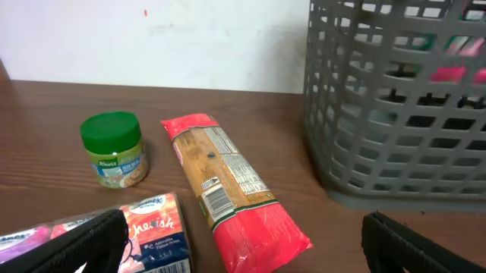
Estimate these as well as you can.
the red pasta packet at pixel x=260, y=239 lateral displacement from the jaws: Right 0.6 in
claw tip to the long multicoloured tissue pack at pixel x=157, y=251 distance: 5.5 in
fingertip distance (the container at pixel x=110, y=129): 10.0 in
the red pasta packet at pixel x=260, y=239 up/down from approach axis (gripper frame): Down 4.8 in
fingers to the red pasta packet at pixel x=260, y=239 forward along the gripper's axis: 3.9 in
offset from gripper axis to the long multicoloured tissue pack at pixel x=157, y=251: Left 2.8 in, down 4.0 in
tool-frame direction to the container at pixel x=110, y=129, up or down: Down
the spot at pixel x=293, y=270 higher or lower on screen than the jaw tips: Lower
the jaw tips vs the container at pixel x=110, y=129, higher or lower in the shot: Lower
